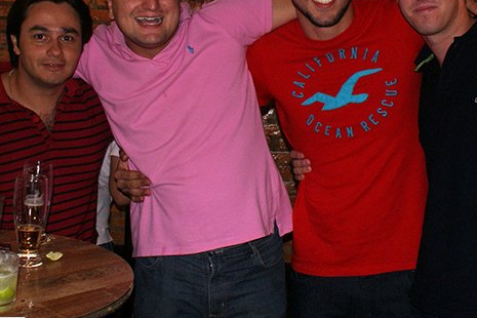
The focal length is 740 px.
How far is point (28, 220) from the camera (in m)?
1.461
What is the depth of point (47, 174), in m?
1.645
